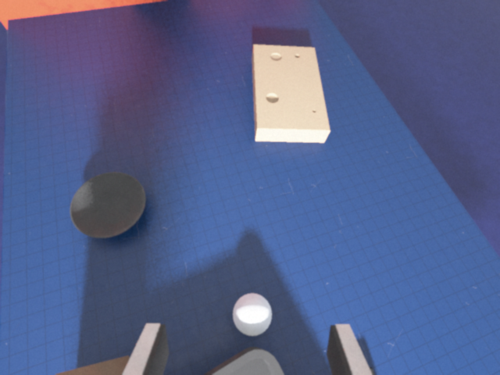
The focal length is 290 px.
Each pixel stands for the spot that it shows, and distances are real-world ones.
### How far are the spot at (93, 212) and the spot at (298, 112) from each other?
323 millimeters

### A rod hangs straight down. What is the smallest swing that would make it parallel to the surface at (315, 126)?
88 deg

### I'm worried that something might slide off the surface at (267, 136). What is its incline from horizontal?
90 deg

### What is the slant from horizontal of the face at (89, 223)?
40 deg

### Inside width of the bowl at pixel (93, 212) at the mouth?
87 millimeters

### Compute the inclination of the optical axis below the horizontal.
63 deg

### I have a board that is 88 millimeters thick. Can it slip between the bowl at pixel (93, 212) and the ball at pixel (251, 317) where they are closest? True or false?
true

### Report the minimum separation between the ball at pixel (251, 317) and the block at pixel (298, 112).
228 millimeters

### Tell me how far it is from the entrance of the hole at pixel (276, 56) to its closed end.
3 millimeters

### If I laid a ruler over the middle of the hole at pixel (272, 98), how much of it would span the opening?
21 millimeters

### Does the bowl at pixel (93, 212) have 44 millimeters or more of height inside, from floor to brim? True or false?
false

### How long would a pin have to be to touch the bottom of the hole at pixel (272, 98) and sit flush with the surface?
5 millimeters

